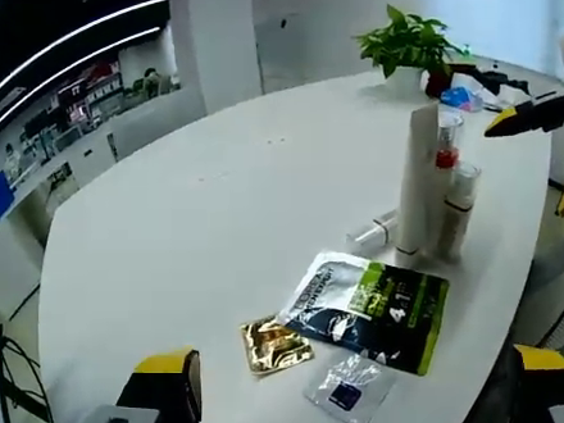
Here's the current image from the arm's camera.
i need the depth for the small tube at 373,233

About 31.0 centimetres.

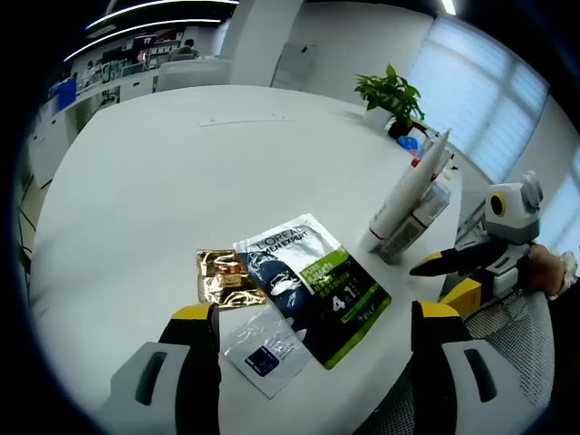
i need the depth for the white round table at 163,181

About 21.7 centimetres.

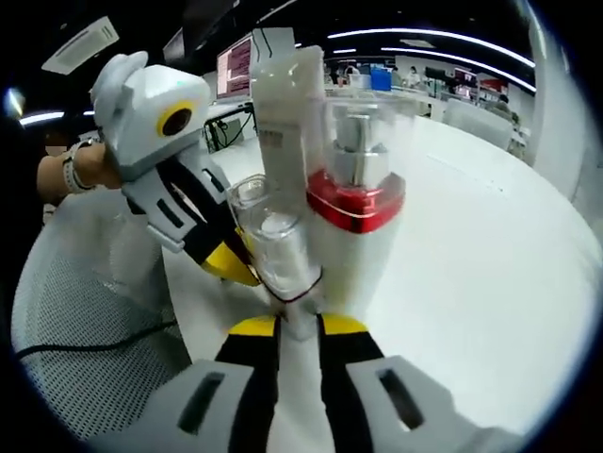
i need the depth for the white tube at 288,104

About 8.0 centimetres.

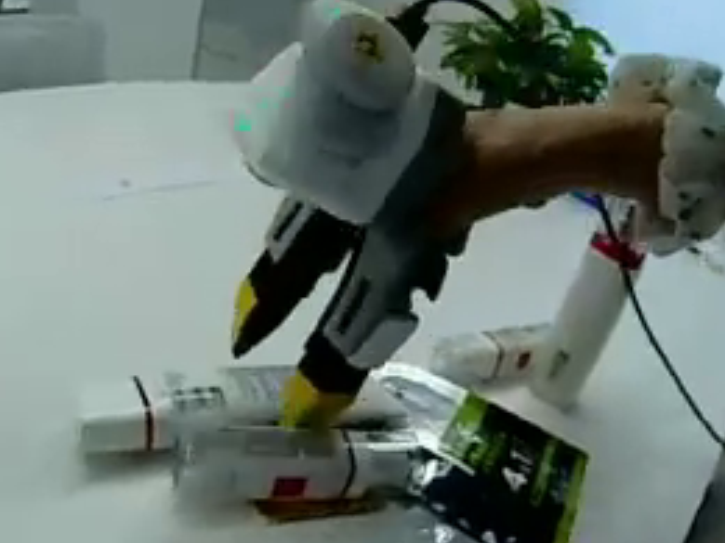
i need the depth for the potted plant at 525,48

About 107.1 centimetres.

